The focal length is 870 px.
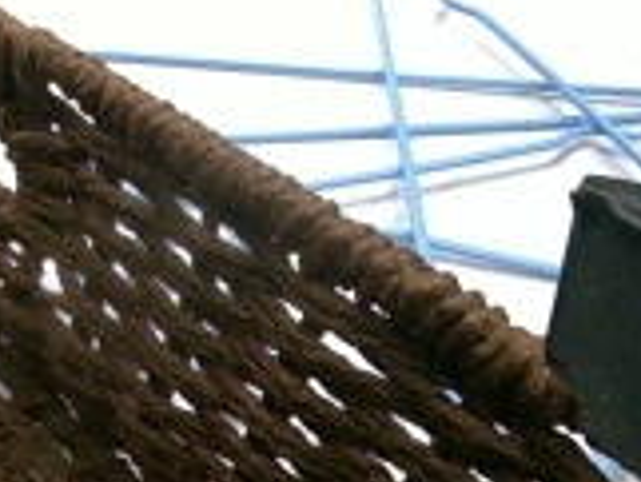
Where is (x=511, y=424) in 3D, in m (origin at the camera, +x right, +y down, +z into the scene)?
(0.026, 0.026, 0.125)

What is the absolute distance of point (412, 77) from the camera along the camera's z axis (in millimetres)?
402

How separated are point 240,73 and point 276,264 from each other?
0.838ft

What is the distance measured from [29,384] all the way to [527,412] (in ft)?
0.509

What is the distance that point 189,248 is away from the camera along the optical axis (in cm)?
16.2

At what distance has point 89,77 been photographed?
0.164 meters

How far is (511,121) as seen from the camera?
38.4 centimetres

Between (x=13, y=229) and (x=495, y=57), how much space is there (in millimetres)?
286

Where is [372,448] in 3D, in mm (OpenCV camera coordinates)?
(8, 34, 145)

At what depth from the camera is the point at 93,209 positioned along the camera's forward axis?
0.584ft

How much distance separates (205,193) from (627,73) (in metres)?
0.331

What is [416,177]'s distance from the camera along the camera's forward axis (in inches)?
13.61

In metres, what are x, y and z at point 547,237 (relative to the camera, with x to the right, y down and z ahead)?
(0.080, -0.001, 0.334)

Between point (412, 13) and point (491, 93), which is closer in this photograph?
point (491, 93)

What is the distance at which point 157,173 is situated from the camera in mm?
159

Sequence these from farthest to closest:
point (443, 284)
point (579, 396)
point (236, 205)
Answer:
point (236, 205) > point (443, 284) > point (579, 396)

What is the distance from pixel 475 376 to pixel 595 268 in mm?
31

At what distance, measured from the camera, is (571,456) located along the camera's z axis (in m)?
0.119

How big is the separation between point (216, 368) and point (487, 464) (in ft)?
0.186

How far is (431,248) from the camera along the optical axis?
1.043ft

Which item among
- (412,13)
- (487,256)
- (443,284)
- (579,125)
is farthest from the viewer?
(412,13)

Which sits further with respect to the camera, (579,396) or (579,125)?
(579,125)
